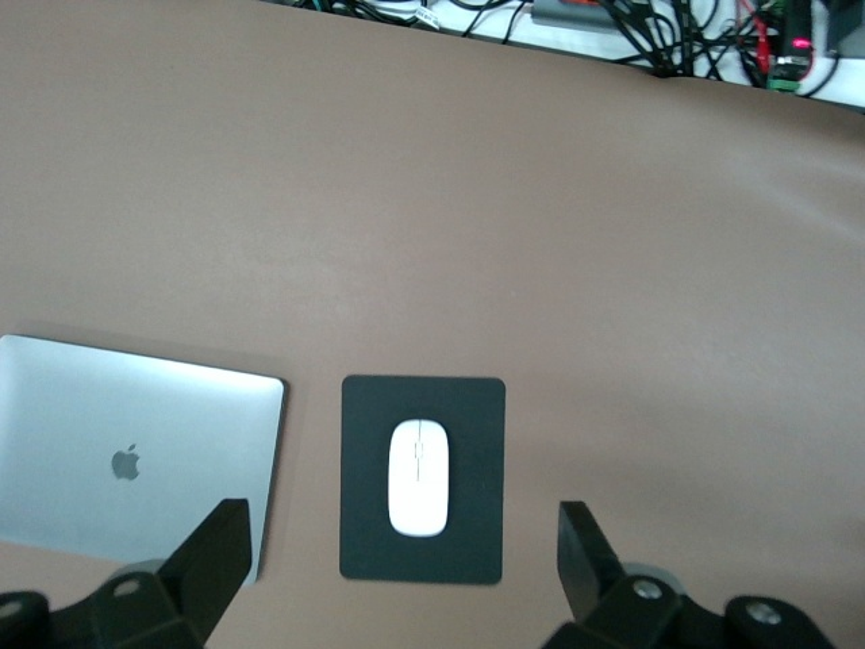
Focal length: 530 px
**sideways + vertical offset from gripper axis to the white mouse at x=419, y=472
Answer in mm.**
left 7, down 103

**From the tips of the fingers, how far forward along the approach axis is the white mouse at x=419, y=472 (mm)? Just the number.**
330

